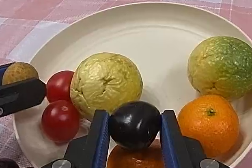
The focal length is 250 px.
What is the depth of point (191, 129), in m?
0.136
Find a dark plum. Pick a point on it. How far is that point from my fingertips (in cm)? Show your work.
Where the fingertips would meet: pixel (136, 127), depth ≈ 12.9 cm
Dark plum: pixel (134, 125), depth ≈ 11.3 cm
Ahead = object depth − fingertip depth = 11.3 − 12.9 = -1.6 cm
Right of the fingertips ≈ -0.1 cm
Down from the fingertips ≈ -0.6 cm
Total distance = √(ahead² + right² + down²) = √((-1.6)² + (-0.1)² + (-0.6)²) = 1.7 cm
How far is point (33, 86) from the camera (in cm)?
15.1
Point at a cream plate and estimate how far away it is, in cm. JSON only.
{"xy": [146, 37], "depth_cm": 24.7}
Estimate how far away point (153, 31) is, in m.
0.250
